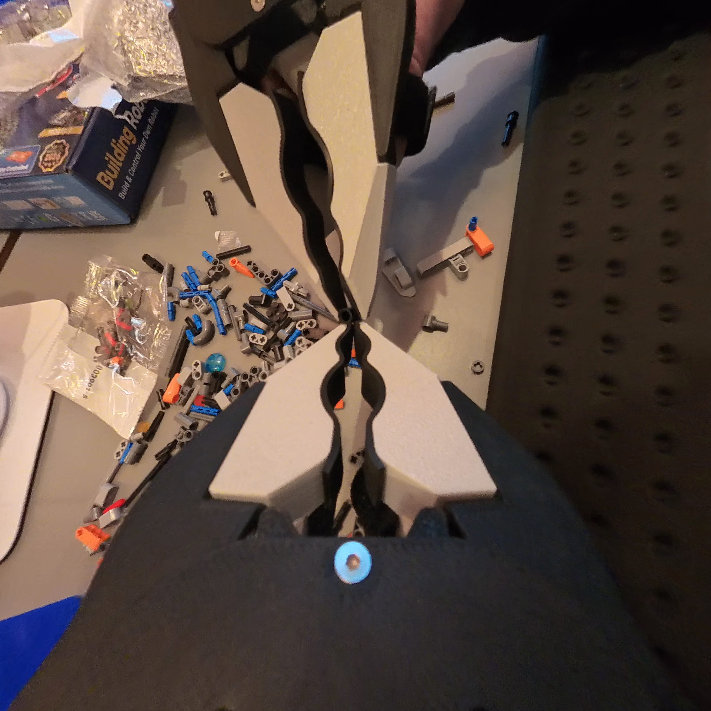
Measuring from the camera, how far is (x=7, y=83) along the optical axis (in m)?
0.213

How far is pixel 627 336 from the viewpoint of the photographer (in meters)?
0.151

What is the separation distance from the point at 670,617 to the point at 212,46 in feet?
0.934

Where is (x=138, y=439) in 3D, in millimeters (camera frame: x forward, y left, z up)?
(224, 163, -63)

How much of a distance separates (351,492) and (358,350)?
0.337 ft

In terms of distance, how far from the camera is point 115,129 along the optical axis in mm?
264

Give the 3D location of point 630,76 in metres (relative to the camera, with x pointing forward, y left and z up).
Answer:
(0.186, -0.172, 0.174)

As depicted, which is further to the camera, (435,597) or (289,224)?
(289,224)

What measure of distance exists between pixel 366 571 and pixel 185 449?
5.1cm

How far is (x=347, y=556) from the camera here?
0.169ft

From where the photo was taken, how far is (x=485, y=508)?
0.061 meters

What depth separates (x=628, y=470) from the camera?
137mm

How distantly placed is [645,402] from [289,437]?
16.8 cm

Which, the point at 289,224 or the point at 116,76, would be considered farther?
the point at 116,76

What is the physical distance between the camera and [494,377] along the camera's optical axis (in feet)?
0.563

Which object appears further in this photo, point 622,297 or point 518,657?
point 622,297

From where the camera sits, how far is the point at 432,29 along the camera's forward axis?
12.9cm

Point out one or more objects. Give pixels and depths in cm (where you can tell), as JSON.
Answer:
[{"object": "black perforated mat", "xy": [615, 307], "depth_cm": 15.5}, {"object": "grey table", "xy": [442, 192], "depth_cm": 22.1}, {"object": "plastic bag", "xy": [111, 338], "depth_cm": 25.6}, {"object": "pin", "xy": [345, 316]}, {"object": "dark blue carton", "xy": [77, 173], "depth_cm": 24.1}]
